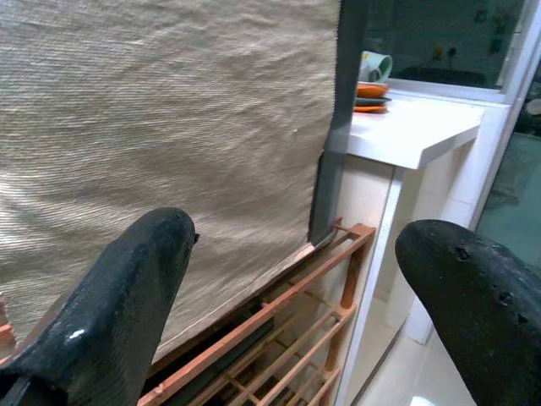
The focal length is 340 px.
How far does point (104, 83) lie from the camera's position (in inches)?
7.69

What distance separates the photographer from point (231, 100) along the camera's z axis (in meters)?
0.266

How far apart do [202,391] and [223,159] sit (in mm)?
344

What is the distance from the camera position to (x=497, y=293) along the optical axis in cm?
6.4

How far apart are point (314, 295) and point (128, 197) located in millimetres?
473

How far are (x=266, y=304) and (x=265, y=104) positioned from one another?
23.8 cm

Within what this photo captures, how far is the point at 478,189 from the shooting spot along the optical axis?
2.959ft

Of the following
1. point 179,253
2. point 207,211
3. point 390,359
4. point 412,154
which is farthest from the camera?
point 390,359

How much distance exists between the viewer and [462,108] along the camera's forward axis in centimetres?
88.2

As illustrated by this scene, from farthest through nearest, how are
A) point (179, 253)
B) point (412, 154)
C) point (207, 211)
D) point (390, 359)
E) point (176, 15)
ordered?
1. point (390, 359)
2. point (412, 154)
3. point (207, 211)
4. point (176, 15)
5. point (179, 253)

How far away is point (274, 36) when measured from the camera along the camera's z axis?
282mm

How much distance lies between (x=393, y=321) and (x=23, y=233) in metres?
0.885

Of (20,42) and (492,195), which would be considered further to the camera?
(492,195)

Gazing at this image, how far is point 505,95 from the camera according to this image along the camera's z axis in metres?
0.830

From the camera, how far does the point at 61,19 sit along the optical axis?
0.569 feet

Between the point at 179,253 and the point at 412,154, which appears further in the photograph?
the point at 412,154

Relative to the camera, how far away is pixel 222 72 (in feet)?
0.827

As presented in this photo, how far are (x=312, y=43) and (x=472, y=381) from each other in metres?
0.315

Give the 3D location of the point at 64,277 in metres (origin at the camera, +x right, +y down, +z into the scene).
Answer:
(-0.128, 0.049, 0.214)

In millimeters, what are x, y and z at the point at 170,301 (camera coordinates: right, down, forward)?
(-26, 27, 89)

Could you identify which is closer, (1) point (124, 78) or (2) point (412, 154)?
(1) point (124, 78)

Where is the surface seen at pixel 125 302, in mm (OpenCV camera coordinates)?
(-25, 18, 60)

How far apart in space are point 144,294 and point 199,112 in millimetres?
198
